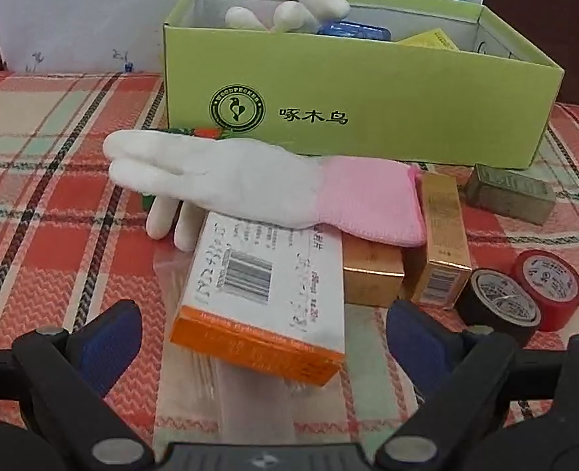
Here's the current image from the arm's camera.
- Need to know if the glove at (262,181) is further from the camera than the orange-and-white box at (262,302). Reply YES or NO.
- YES
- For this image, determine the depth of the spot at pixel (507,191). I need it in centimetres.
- I'd say 30.9 cm.
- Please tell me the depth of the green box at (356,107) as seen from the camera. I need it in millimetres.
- That's 320 mm.
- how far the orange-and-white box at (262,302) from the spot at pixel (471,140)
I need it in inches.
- It comes to 8.9 in.
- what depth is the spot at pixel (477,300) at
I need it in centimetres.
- Roughly 23.2 cm from the viewpoint.
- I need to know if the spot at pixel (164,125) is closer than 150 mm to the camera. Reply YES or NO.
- NO
